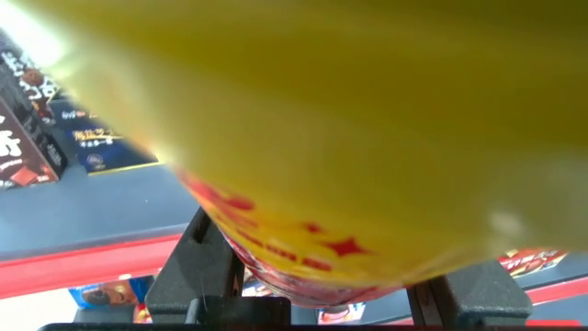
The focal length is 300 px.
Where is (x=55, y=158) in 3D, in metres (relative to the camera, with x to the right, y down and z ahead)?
(-0.297, -0.011, 0.370)

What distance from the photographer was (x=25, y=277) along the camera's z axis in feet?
0.964

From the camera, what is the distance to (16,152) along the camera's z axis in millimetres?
337

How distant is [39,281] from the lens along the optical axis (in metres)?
0.298

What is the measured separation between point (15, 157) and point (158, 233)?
194mm

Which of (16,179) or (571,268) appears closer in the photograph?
(16,179)

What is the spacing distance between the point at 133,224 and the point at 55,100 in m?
0.156

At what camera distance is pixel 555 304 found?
735mm

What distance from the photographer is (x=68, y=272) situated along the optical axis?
302 mm

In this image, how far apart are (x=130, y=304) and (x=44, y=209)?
0.396 meters

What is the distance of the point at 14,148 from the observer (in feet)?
1.095

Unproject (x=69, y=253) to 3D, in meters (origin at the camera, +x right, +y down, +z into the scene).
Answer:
(-0.229, 0.087, 0.302)

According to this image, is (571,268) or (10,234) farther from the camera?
(571,268)

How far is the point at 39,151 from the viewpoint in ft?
1.130

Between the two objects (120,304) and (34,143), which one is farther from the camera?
(120,304)

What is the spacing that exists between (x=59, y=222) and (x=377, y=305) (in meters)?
0.610

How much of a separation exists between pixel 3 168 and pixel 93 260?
0.167 m

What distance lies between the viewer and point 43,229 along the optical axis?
0.315 meters

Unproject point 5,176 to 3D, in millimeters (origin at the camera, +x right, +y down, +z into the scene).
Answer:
(-342, 11, 351)

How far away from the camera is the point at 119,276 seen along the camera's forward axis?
315 mm

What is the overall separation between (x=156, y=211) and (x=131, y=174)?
3.17 inches
